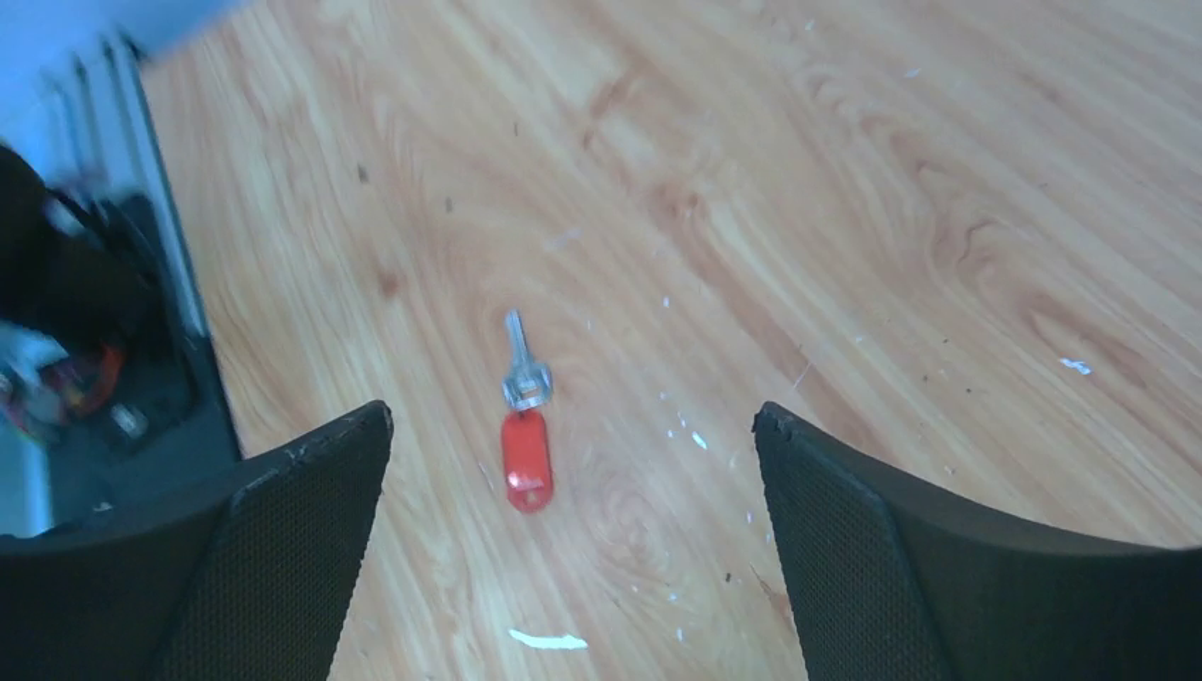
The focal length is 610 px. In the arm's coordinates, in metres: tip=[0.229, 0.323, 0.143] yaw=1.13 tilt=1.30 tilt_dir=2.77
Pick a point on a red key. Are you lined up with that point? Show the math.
Red key: at (523, 429)
Spot straight below the gripper: (653, 503)
Offset right in the image ≈ -0.060 m
Offset up in the image ≈ 0.036 m
Image right, in the arm's axes = (cos(yaw), sin(yaw)) = (cos(1.13), sin(1.13)) = (0.427, 0.904)
Image up, in the arm's axes = (-sin(yaw), cos(yaw)) = (-0.904, 0.427)
Move = offset right · image right + offset up · image up = -0.060 · (0.427, 0.904) + 0.036 · (-0.904, 0.427) = (-0.058, -0.039) m
Goal = tip + move = (0.229, 0.323) + (-0.058, -0.039) = (0.171, 0.284) m
Length of the move = √((-0.058)² + (-0.039)²) = 0.070 m
Lined up (within 0.02 m)? 0.070 ≥ 0.02, so no
